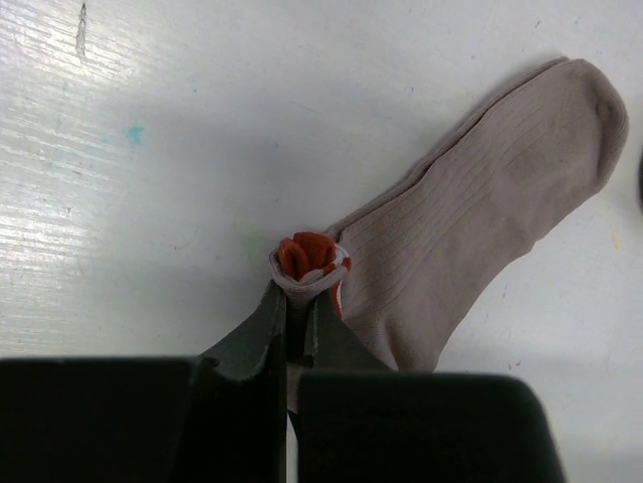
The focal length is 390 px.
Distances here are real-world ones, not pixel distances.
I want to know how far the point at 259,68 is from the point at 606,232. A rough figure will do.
approx. 22 centimeters
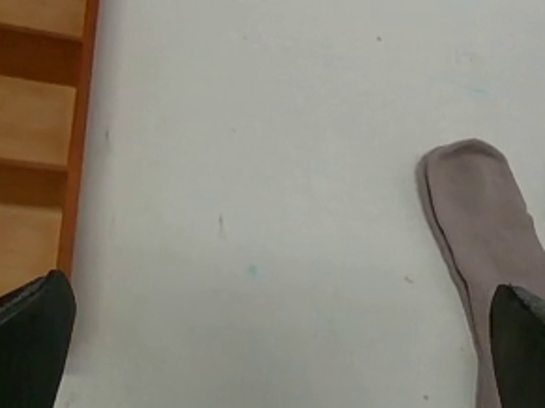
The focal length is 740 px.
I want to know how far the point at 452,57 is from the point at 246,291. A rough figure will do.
approx. 27 centimeters
